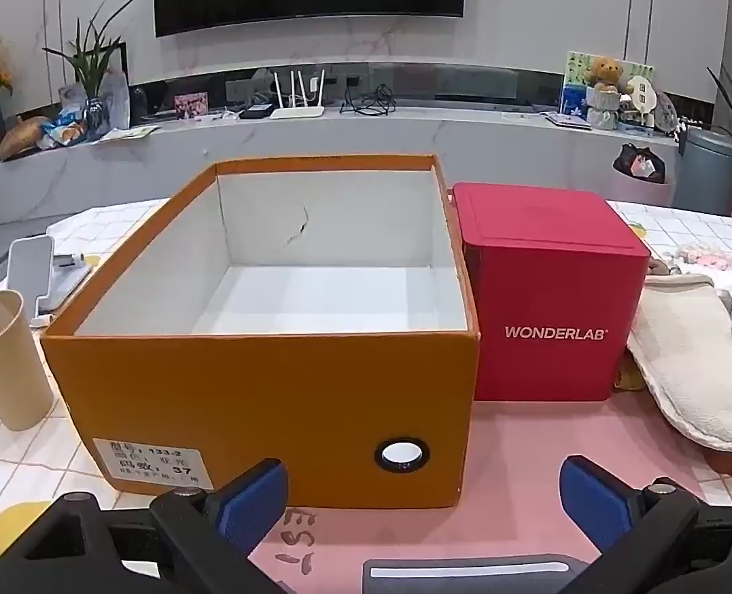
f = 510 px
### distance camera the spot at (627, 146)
1440 mm from the camera.

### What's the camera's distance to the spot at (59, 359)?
222 mm.

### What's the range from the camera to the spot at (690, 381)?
Depth: 288 mm.

